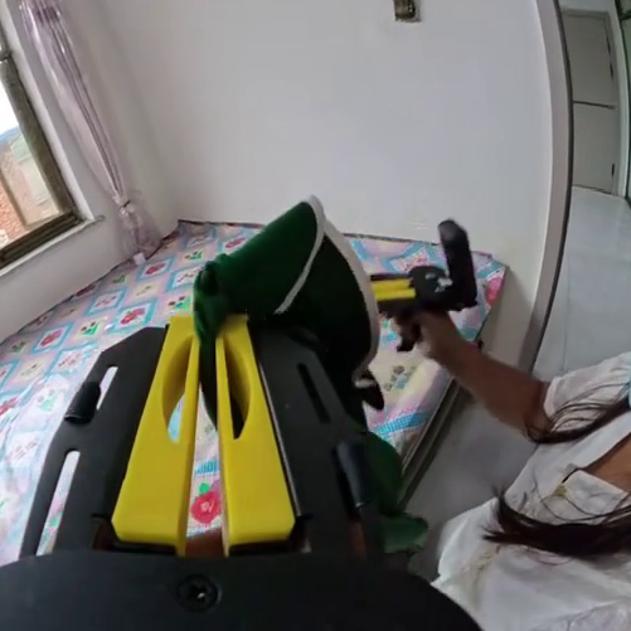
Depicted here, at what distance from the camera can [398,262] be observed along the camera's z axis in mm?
1660

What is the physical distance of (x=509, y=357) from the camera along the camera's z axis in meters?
1.76

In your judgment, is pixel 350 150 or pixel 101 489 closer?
pixel 101 489

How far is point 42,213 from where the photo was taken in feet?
6.48

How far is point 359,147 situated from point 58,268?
2000 mm

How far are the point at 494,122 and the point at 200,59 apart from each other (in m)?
1.52

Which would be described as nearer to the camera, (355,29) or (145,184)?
(355,29)

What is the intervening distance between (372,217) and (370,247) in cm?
15.0

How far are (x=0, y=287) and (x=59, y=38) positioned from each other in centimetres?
169.1

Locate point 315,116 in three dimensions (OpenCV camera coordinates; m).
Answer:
(0.045, -0.934, 1.553)

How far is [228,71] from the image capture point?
1585 mm

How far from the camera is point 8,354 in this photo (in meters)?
1.60

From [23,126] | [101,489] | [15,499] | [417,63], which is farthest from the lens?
[23,126]

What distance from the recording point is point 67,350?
1527 mm

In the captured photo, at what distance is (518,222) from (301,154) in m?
1.07

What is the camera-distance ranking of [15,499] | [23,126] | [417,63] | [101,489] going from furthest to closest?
[23,126] → [417,63] → [15,499] → [101,489]

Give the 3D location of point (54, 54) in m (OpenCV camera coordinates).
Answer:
(-1.462, -1.669, 1.417)

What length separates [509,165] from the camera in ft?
4.13

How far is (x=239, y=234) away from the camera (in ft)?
7.37

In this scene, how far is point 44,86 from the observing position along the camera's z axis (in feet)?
5.06

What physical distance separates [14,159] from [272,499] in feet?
9.27

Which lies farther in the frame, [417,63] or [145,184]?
[145,184]

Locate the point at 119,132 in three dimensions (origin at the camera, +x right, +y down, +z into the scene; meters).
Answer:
(-1.271, -1.289, 1.984)
